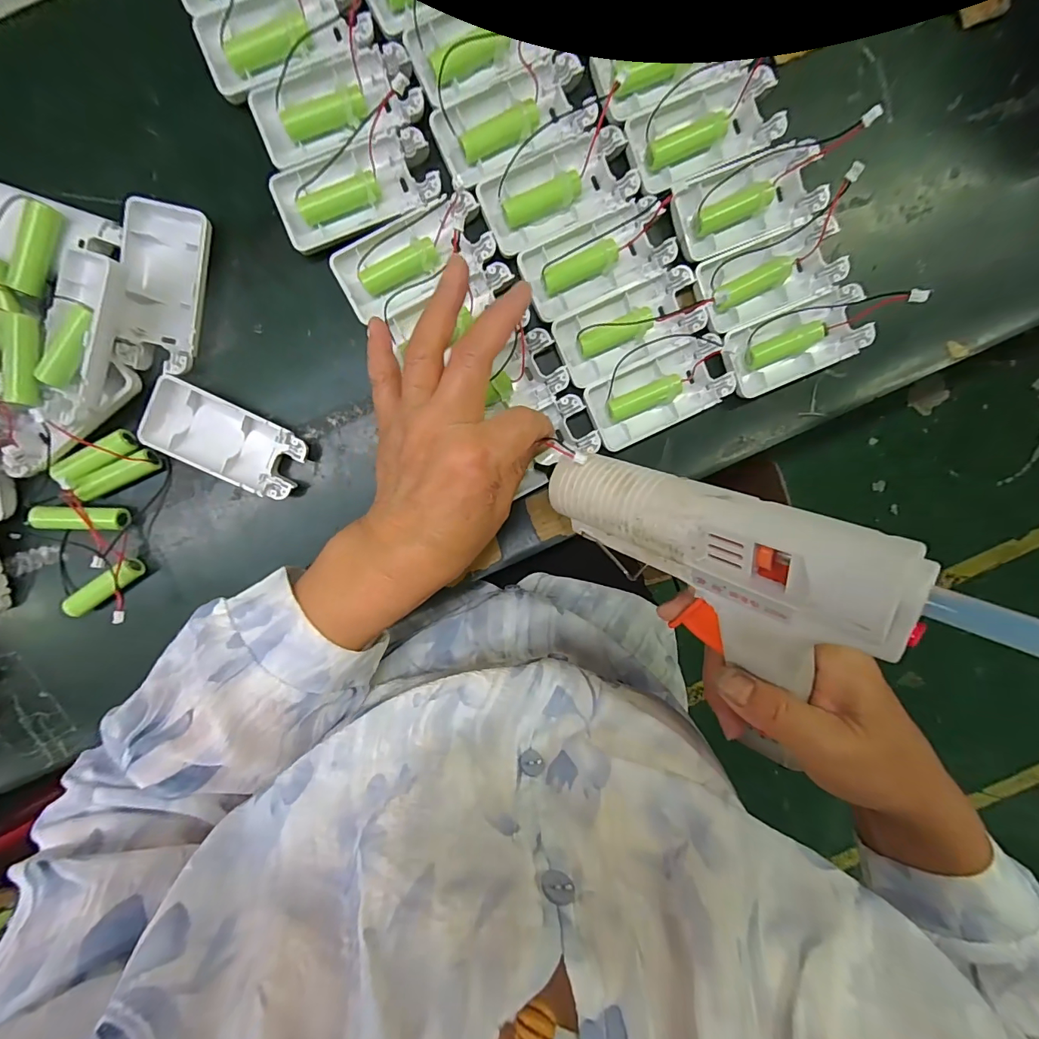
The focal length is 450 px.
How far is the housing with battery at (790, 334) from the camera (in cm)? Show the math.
Edge pixels: (724, 358), (865, 298)
Physical size ≈ 10.0 cm
Apparent size = √((865 − 724)² + (358 − 298)²) = 153 px
Depth = focal length × physical size / apparent size = 450 × 10.0 / 153 = 29.4 cm
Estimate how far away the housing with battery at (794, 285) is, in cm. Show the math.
Edge pixels: (708, 313), (846, 257)
Physical size ≈ 9.4 cm
Apparent size = √((846 − 708)² + (313 − 257)²) = 149 px
Depth = focal length × physical size / apparent size = 450 × 9.4 / 149 = 28.4 cm
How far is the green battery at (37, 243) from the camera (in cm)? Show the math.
Edge pixels: (48, 204), (22, 296)
Physical size ≈ 5.3 cm
Apparent size = √((48 − 22)² + (296 − 204)²) = 96 px
Depth = focal length × physical size / apparent size = 450 × 5.3 / 96 = 24.8 cm
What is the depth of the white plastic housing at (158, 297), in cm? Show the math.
Edge pixels: (181, 206), (164, 373)
Physical size ≈ 10.2 cm
Apparent size = √((181 − 164)² + (373 − 206)²) = 168 px
Depth = focal length × physical size / apparent size = 450 × 10.2 / 168 = 27.3 cm
